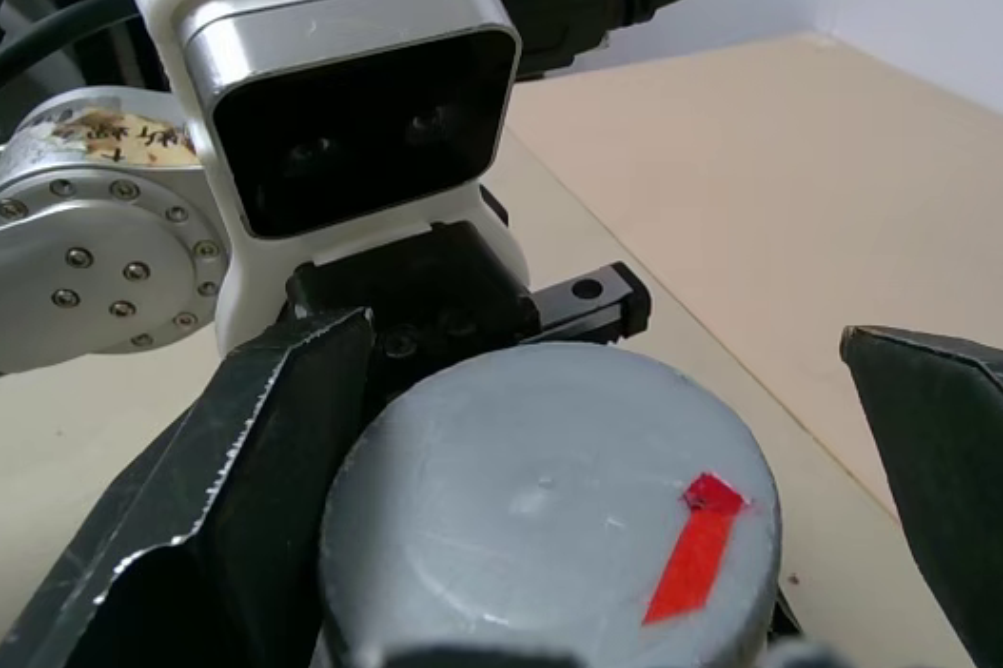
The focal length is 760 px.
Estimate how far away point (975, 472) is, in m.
0.074
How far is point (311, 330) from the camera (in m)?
0.084
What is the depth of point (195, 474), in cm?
6.2
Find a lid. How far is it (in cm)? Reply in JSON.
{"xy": [543, 528], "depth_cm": 7.5}
